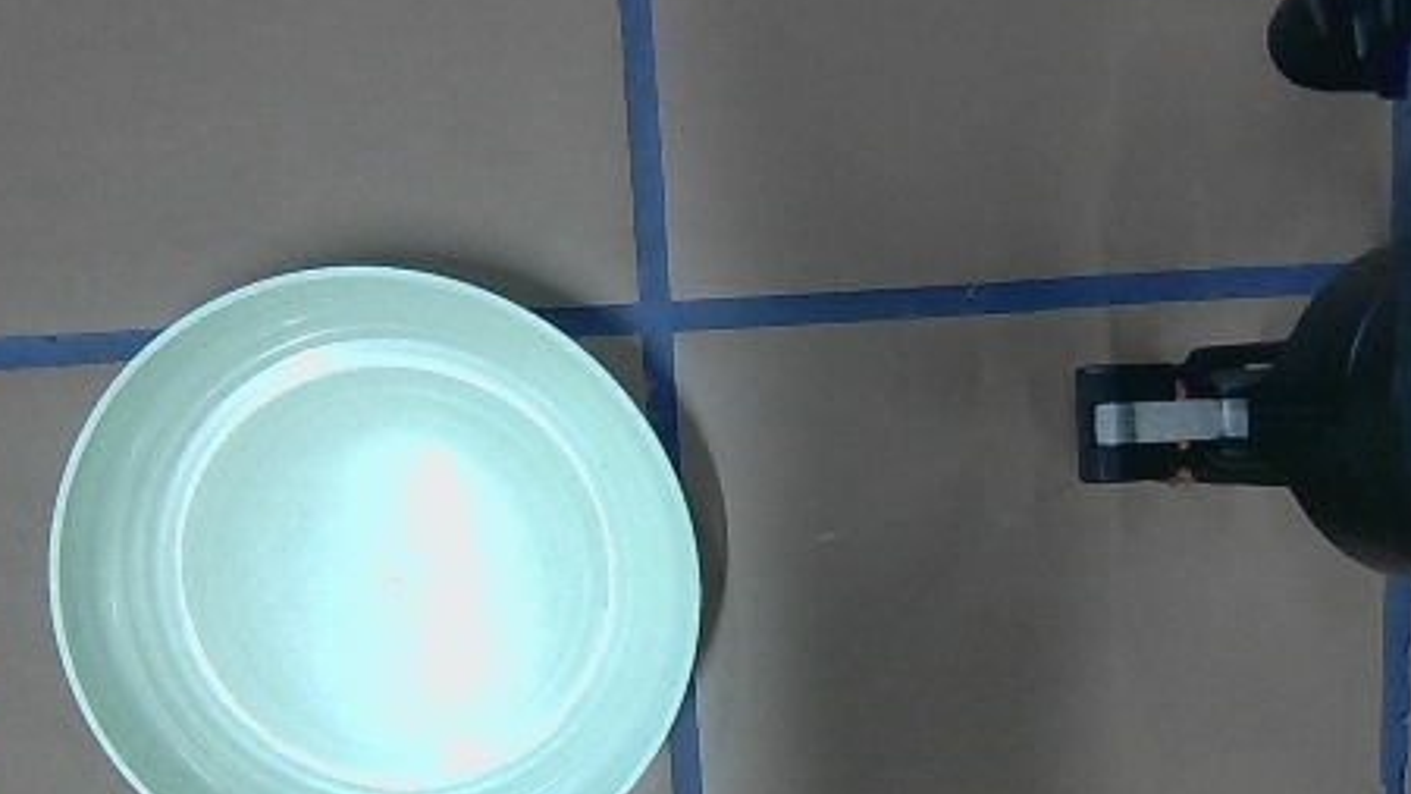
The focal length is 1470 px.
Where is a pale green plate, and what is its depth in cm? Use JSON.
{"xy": [380, 569], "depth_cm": 46.4}
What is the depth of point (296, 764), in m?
0.47
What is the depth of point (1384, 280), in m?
0.29
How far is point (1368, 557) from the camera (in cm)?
29.6
